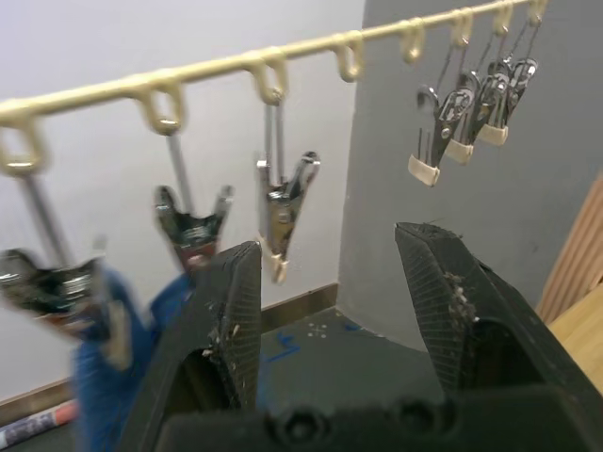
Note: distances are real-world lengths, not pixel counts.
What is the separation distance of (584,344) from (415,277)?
360mm

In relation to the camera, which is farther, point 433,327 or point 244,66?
point 244,66

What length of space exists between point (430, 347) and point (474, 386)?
0.049 feet

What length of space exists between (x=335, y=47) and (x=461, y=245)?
0.114 metres

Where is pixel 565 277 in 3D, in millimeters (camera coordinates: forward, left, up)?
(405, -286, -55)

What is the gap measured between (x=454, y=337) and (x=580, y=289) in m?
0.436

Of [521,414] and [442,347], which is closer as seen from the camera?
[521,414]

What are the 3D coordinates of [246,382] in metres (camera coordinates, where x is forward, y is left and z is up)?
(0.074, 0.011, -0.031)

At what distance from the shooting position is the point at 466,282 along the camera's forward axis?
70 millimetres

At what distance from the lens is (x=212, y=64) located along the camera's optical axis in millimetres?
138

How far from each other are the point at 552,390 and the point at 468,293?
2.0 cm

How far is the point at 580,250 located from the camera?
15.33 inches

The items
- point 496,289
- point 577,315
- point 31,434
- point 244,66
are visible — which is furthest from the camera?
point 31,434

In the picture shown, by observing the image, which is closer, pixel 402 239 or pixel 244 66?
pixel 402 239

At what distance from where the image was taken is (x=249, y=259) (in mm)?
93

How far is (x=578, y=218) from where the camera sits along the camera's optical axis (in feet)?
1.262

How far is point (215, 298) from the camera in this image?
0.243 feet

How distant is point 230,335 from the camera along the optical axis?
6.9cm

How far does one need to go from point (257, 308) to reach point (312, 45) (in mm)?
114

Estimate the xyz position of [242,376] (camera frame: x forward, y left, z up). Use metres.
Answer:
(0.072, 0.012, -0.029)

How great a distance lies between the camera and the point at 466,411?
0.051m

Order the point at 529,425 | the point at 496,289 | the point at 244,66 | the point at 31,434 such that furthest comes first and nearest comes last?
the point at 31,434 > the point at 244,66 > the point at 496,289 > the point at 529,425

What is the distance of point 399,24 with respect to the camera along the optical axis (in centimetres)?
16.9
